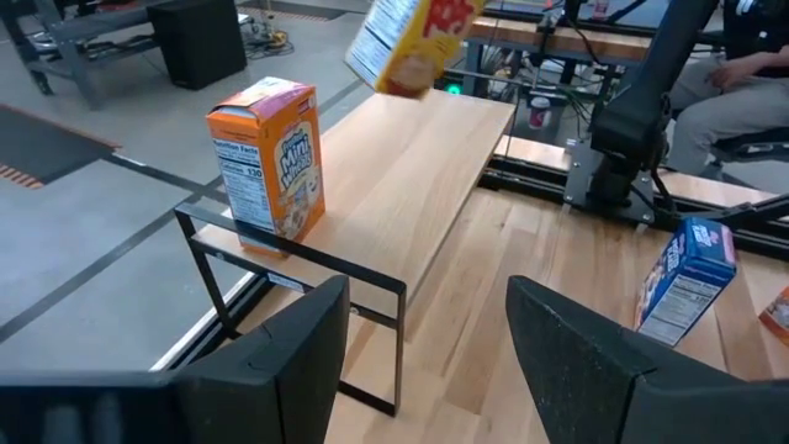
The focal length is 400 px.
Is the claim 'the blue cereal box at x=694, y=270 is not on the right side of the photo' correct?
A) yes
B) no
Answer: B)
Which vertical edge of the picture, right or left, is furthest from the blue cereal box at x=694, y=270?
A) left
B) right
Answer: A)
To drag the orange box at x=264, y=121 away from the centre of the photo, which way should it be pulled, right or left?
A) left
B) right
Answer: A)
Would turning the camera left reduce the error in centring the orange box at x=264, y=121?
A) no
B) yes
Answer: B)
